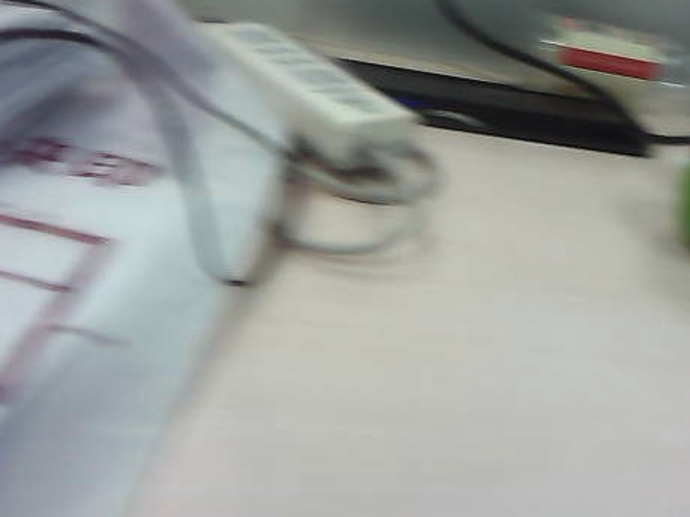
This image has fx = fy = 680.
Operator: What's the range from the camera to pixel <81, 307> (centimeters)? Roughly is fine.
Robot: 28 cm.
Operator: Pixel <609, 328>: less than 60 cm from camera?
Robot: Yes
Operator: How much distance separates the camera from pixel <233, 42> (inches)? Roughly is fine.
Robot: Estimated at 20 in.
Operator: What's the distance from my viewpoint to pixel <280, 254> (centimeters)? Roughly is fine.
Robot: About 37 cm.
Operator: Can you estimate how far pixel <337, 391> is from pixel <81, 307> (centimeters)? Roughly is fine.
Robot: About 11 cm, straight-line.
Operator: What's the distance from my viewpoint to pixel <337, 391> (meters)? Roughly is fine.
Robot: It's about 0.29 m away.
